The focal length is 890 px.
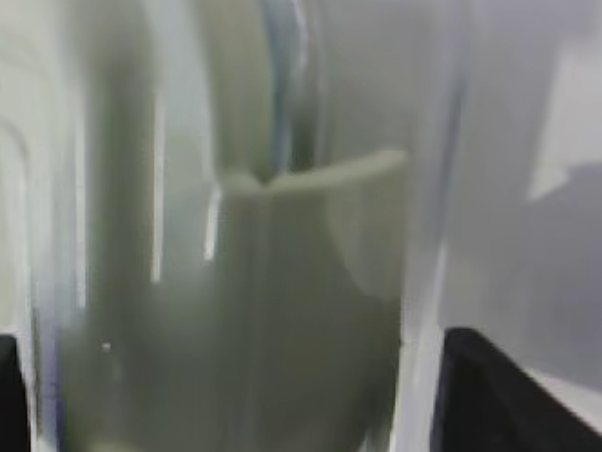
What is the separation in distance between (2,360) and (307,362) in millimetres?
38

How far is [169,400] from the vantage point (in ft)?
0.315

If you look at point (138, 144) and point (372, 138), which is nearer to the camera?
point (138, 144)

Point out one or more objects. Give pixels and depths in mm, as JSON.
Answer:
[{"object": "box", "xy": [158, 149], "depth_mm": 89}]

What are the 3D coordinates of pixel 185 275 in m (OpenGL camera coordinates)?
(-0.012, -0.005, -0.090)

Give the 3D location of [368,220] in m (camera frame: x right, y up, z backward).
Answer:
(0.007, 0.001, -0.094)

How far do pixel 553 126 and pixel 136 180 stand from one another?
0.057 metres

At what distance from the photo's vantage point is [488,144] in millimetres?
126

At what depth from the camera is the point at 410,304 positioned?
144 millimetres

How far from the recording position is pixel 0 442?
103 millimetres

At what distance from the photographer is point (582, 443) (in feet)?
0.299

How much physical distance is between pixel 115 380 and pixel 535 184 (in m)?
0.061

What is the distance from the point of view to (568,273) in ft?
0.397

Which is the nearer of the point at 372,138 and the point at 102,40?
the point at 102,40

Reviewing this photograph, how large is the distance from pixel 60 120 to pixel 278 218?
26 mm

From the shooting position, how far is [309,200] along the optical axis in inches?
3.48

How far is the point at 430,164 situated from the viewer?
0.439ft
